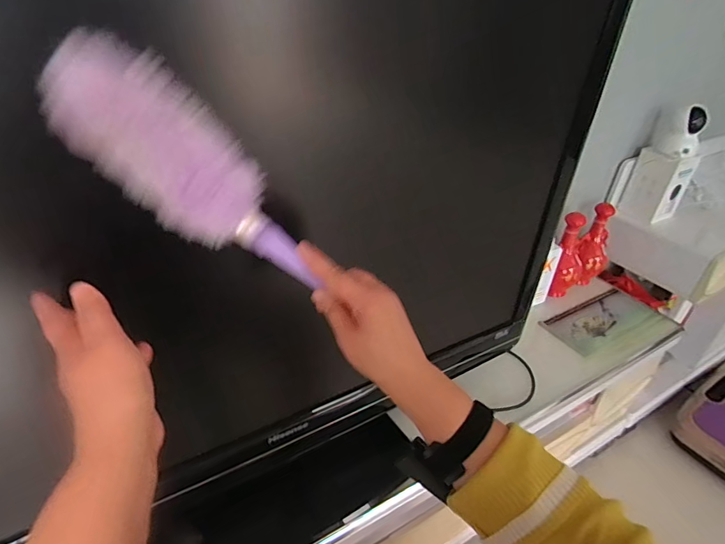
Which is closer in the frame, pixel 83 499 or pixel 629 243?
pixel 83 499

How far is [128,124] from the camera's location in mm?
320

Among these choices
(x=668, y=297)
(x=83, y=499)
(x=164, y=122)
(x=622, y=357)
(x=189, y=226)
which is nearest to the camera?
(x=83, y=499)

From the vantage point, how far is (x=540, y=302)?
1140mm

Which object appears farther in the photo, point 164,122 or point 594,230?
point 594,230

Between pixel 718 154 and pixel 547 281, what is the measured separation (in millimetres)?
777

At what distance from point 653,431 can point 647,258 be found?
0.596m

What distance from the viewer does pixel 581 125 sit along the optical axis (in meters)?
0.661

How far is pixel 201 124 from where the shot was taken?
0.347 meters

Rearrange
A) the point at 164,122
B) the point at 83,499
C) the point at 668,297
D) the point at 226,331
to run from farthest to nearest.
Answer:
the point at 668,297
the point at 226,331
the point at 164,122
the point at 83,499

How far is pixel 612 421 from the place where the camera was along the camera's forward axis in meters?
1.324

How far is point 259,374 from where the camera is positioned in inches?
32.63

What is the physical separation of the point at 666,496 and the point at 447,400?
1334 millimetres

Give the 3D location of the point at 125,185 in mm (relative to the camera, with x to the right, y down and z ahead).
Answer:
(-182, -65, 340)

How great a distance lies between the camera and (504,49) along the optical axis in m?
0.817

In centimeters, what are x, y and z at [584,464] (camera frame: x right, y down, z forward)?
(67.8, 59.2, 134.8)

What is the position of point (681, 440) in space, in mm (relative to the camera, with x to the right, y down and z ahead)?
(931, 495, 1295)

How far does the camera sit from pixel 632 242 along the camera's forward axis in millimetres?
1180

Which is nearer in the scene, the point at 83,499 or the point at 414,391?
the point at 83,499

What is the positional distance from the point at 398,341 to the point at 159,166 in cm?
24.1

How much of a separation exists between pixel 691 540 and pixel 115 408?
162.5 centimetres

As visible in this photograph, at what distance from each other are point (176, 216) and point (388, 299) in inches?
7.68

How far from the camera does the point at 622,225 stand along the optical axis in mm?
1169
